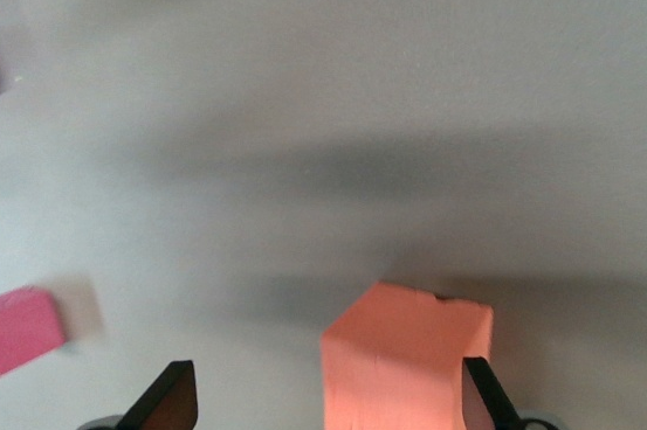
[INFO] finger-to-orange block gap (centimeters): 3.5
